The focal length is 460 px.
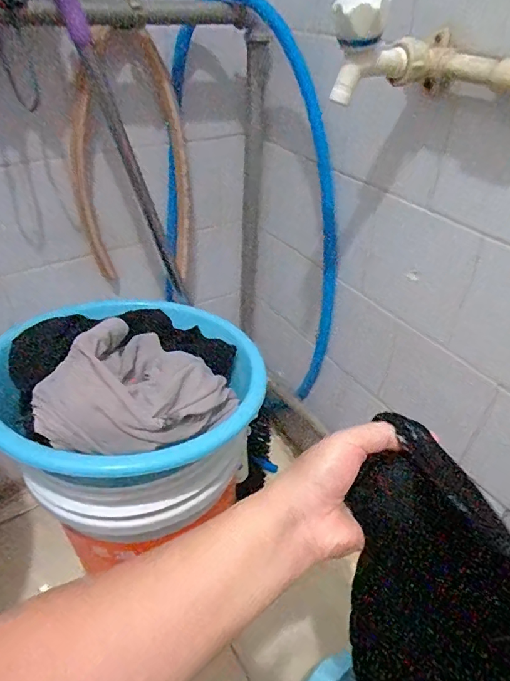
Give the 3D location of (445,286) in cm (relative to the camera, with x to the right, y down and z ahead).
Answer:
(23.2, -6.5, 55.9)

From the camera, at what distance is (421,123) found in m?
0.49

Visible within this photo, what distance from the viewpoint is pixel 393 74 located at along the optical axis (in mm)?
423

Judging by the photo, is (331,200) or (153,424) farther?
(331,200)

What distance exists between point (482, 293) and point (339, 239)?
0.22 m

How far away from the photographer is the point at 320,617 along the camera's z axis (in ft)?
2.40

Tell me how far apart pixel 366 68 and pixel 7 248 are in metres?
0.59

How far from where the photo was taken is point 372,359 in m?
0.69

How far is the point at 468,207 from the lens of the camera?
1.595 feet

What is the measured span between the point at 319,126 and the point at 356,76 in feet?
0.62

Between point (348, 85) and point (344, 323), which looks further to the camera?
point (344, 323)

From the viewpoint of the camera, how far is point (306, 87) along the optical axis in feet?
1.91

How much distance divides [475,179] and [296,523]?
384 millimetres

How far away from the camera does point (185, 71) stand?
0.67 metres

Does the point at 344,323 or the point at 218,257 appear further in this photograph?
the point at 218,257

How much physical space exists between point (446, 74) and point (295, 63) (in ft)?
0.71

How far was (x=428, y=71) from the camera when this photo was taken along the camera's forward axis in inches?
17.12

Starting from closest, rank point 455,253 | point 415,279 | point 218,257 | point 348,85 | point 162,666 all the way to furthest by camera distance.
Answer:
1. point 162,666
2. point 348,85
3. point 455,253
4. point 415,279
5. point 218,257

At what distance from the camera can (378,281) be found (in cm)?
64.5

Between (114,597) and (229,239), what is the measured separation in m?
0.67

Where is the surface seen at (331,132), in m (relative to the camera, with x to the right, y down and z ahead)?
(0.099, -0.267, 0.591)

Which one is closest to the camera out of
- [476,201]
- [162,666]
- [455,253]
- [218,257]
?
[162,666]

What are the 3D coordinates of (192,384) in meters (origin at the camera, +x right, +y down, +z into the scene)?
(-0.070, 0.049, 0.515)
